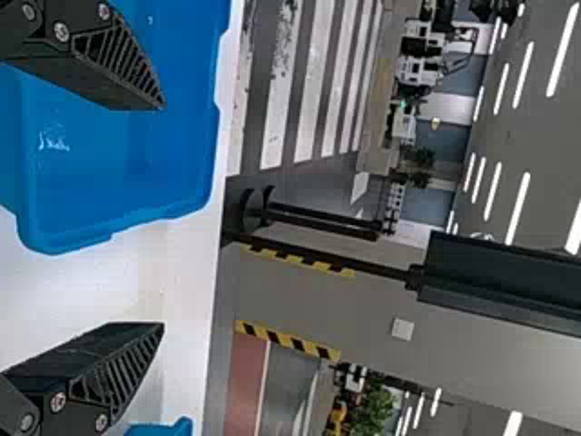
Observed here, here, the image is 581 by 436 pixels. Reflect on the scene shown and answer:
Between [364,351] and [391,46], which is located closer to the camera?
[364,351]

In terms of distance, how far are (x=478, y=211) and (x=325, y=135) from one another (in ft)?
20.060

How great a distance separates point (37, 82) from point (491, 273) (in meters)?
1.699

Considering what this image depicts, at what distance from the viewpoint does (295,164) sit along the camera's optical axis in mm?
3521

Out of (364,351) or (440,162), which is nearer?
(364,351)

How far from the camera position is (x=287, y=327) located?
2.765m

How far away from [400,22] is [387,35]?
55.7 centimetres

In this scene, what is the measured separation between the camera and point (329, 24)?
11.791 ft

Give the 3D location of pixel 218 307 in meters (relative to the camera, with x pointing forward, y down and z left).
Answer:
(2.605, 0.592, 0.469)

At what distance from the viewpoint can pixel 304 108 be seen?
339.9cm

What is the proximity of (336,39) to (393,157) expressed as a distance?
4.491 meters

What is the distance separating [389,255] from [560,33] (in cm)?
569.5

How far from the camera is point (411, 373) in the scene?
8.325ft

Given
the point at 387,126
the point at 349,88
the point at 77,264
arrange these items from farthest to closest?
the point at 387,126 > the point at 349,88 > the point at 77,264

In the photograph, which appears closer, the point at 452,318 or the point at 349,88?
the point at 452,318

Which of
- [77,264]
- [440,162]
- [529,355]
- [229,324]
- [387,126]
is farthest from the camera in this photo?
[440,162]

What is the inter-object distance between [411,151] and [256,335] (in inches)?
474.78

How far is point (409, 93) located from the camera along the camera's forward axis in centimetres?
963.0

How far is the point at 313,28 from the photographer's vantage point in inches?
125.76

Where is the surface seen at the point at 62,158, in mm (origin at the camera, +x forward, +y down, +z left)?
(361, -53, 206)

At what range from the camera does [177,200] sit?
43.3cm

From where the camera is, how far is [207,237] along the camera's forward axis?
2.159 ft

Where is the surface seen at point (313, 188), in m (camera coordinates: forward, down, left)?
(4.297, -0.328, -0.252)
